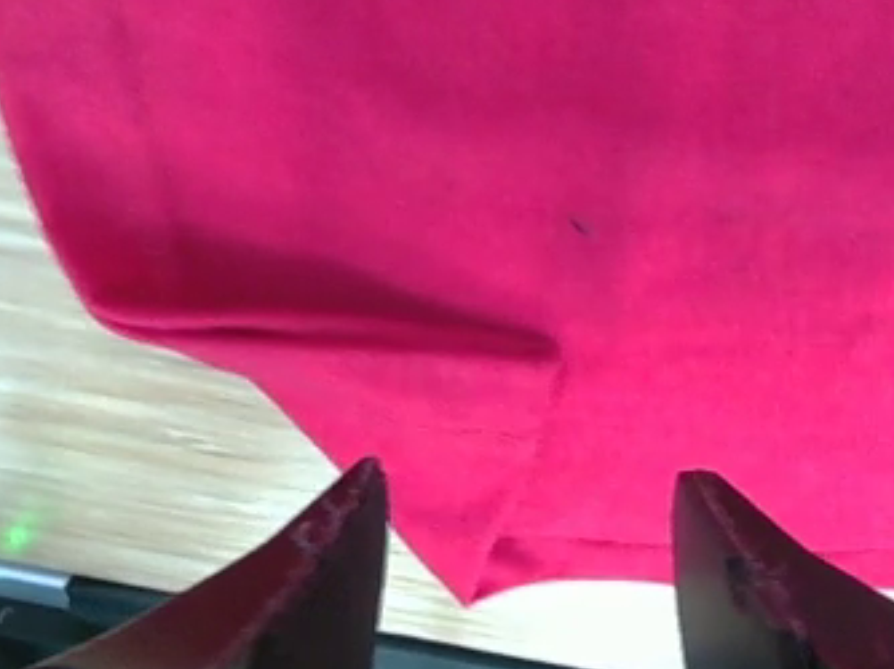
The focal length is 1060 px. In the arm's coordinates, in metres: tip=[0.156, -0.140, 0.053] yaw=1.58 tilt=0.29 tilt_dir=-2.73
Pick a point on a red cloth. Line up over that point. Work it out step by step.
Red cloth: pixel (881, 121)
Spot straight below the gripper: (567, 324)
Offset right in the image ≈ 0.046 m
Offset up in the image ≈ 0.042 m
Image right, in the arm's axes = (cos(yaw), sin(yaw)) = (cos(1.58), sin(1.58)) = (-0.009, 1.000)
Image up, in the arm's axes = (-sin(yaw), cos(yaw)) = (-1.000, -0.009)
Move = offset right · image right + offset up · image up = 0.046 · (-0.009, 1.000) + 0.042 · (-1.000, -0.009) = (-0.042, 0.046) m
New position = tip + move = (0.156, -0.140) + (-0.042, 0.046) = (0.114, -0.094) m
Length of the move = √((-0.042)² + 0.046²) = 0.062 m
Lined up already (within 0.02 m)? 0.062 ≥ 0.02, so no
